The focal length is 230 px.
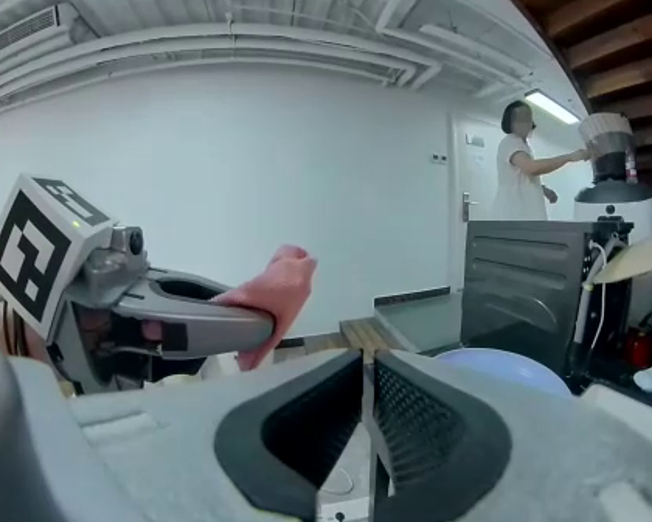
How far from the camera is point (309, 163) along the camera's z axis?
1934 millimetres

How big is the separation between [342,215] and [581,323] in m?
1.832

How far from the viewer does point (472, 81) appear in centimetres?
190.0

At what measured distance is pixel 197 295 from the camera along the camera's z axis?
189 mm

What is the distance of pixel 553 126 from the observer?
7.156ft

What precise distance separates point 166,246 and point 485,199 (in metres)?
3.289

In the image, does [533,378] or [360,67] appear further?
[360,67]

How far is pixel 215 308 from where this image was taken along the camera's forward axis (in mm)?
153

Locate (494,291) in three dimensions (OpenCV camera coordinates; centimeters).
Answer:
(65.0, 13.3, 77.7)

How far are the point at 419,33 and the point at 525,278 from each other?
1.947m

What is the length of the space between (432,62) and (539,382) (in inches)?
93.33

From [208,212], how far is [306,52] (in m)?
1.507

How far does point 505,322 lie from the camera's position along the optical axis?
726 mm

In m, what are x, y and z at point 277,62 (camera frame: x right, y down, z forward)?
(-0.474, -1.618, 1.594)

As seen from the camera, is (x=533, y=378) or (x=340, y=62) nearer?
(x=533, y=378)

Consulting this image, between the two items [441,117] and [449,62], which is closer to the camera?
[449,62]

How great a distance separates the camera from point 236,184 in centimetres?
185.7

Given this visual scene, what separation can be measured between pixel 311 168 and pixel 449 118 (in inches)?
65.62

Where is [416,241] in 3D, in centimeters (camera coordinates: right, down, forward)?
(91.1, -18.9, 225.1)

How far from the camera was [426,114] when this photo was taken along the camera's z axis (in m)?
2.038

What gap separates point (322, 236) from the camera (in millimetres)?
2058

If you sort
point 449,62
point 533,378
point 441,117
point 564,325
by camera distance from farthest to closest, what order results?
point 441,117
point 449,62
point 564,325
point 533,378

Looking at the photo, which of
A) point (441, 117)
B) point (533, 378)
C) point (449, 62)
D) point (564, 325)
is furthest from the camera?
point (441, 117)
